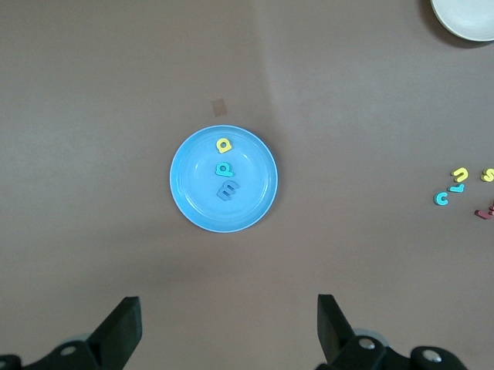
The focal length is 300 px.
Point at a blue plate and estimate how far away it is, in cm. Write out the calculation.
Pixel: (224, 192)
Edges: (170, 179), (277, 179)
Size in pixels = 277 − 170 = 107 px
Actual size ≈ 19.6 cm
Distance from the camera = focal length × actual size / size in pixels = 300 × 19.6 / 107 = 55.0 cm
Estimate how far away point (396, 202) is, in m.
0.574
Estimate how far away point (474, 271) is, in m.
0.587
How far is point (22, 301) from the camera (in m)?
0.597
